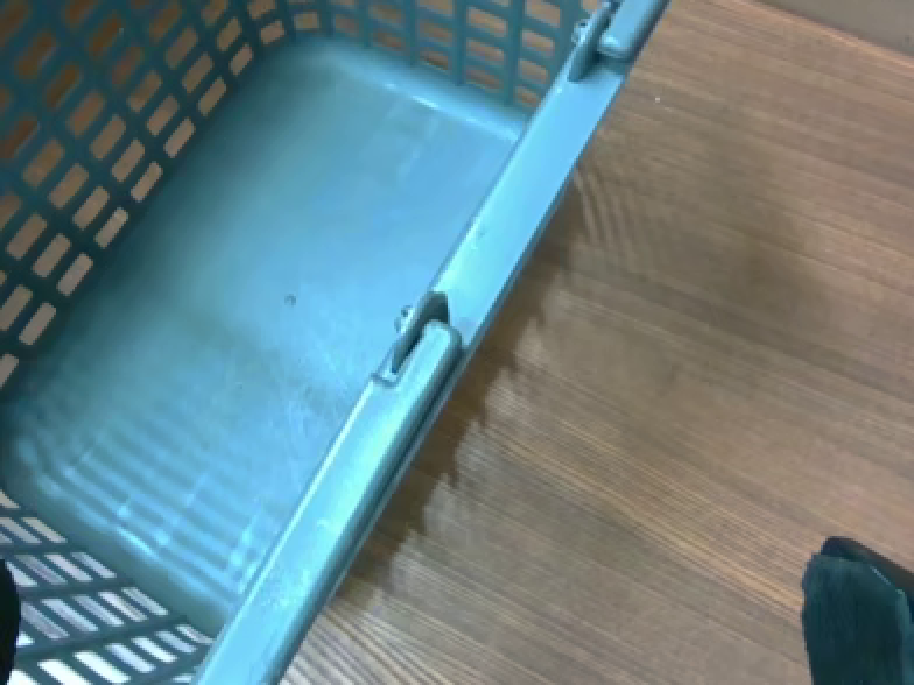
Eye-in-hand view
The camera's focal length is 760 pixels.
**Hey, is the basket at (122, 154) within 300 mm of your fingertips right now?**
no

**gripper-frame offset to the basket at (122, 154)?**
left 174 mm, then down 38 mm, then forward 376 mm

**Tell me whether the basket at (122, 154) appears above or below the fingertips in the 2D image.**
above

